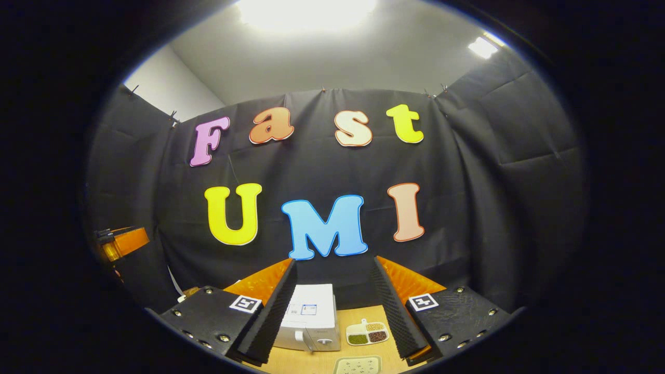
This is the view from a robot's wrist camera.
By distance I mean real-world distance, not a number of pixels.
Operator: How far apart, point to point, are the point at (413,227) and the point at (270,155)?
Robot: around 74.9 cm
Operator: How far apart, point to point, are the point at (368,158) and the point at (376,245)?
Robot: around 45.0 cm
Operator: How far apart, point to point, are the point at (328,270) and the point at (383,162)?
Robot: around 61.5 cm
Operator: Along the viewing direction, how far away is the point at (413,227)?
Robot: around 69.0 cm
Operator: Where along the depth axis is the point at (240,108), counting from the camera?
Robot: around 75.2 cm
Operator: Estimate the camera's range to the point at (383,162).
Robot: around 74.1 cm
